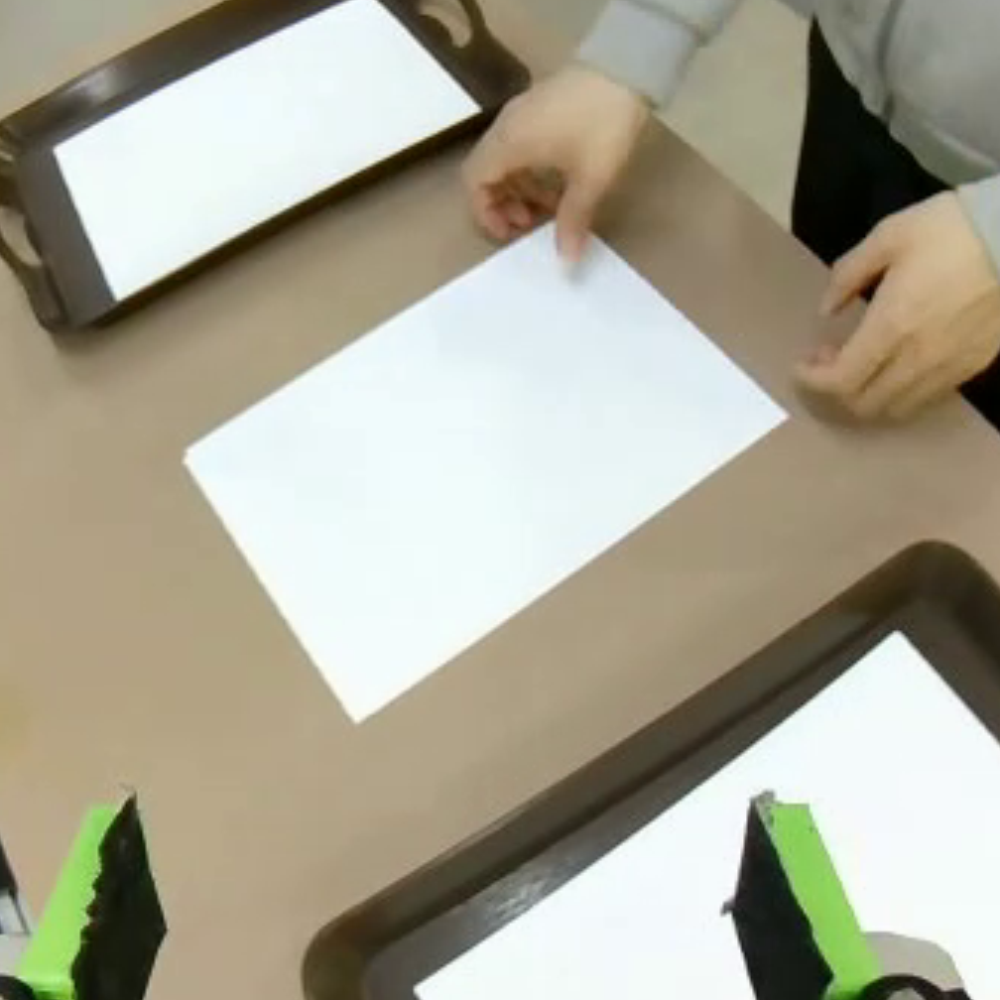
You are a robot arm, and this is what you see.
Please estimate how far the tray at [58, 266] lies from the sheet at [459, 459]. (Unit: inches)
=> 14.1 inches
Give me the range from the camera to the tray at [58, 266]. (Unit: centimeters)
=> 75.1 centimeters
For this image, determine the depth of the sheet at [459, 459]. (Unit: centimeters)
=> 61.7 centimeters
